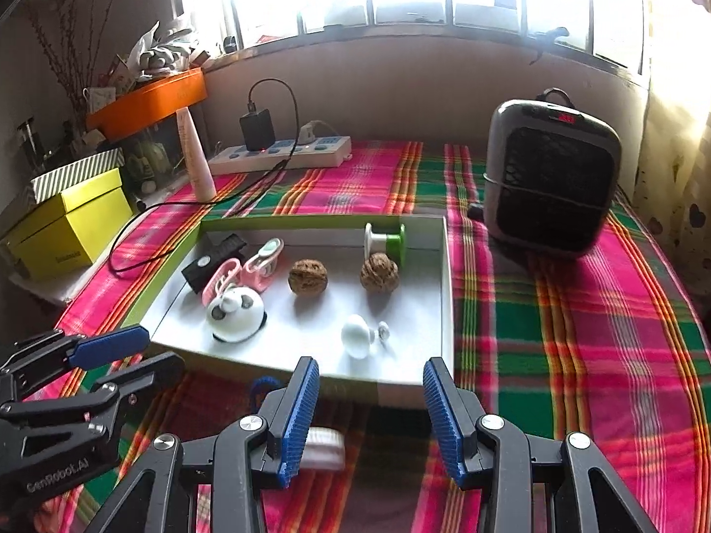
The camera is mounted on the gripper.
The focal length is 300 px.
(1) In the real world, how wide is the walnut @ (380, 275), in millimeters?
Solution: The width across the walnut @ (380, 275) works out to 27 mm.
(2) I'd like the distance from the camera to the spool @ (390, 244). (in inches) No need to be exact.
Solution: The estimated depth of the spool @ (390, 244) from the camera is 9 in.
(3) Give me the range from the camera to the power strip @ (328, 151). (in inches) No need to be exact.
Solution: The z-distance from the camera to the power strip @ (328, 151) is 16 in.
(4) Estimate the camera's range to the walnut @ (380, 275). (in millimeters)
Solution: Looking through the camera, the walnut @ (380, 275) is about 209 mm away.
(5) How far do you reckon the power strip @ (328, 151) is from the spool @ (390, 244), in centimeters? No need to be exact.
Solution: The vector from the power strip @ (328, 151) to the spool @ (390, 244) has a length of 25 cm.
